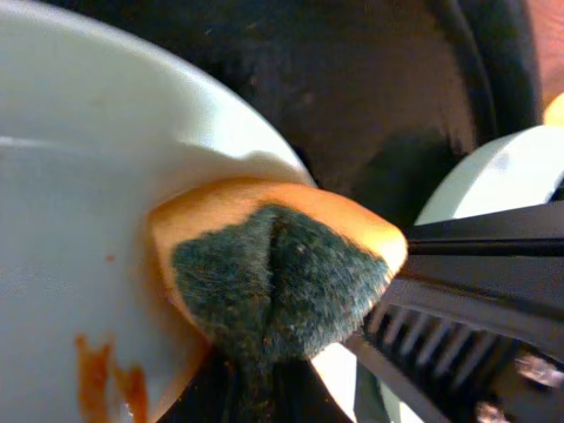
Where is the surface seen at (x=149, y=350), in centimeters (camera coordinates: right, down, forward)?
(-3.0, 3.1, 8.4)

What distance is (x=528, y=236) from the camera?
94 mm

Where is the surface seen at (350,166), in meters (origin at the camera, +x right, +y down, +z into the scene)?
(0.024, -0.016, 0.138)

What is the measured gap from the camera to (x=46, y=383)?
69 millimetres

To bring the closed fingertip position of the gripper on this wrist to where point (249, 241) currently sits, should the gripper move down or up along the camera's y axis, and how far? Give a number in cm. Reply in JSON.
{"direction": "up", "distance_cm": 2.8}

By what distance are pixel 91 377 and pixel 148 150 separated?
48 mm

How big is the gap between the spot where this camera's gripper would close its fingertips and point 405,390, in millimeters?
44

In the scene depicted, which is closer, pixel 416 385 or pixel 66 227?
pixel 66 227

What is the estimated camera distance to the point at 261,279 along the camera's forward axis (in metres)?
0.073

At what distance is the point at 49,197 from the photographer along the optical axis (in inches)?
2.61

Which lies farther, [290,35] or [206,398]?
[290,35]

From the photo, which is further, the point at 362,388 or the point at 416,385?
the point at 362,388

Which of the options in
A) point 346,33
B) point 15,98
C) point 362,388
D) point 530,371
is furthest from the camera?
point 362,388

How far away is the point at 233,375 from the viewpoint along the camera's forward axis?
0.236ft

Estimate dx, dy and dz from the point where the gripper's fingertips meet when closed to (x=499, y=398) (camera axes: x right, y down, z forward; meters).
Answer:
(0.060, 0.011, 0.000)

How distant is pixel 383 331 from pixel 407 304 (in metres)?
0.014

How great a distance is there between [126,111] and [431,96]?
14.3 cm

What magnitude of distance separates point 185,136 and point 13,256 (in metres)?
0.038

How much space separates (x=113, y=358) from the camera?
0.078 meters

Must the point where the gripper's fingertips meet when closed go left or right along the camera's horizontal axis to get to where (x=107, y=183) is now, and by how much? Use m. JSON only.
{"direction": "left", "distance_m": 0.026}

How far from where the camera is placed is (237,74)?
0.316 feet

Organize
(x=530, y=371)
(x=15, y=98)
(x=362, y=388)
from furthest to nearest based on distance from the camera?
(x=362, y=388)
(x=530, y=371)
(x=15, y=98)

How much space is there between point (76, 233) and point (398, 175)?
0.129 m

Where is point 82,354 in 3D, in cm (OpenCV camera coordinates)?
(-4.0, 2.9, 7.4)

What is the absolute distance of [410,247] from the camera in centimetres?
9.8

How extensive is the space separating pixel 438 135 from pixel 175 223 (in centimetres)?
14.7

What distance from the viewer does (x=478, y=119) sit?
0.209 m
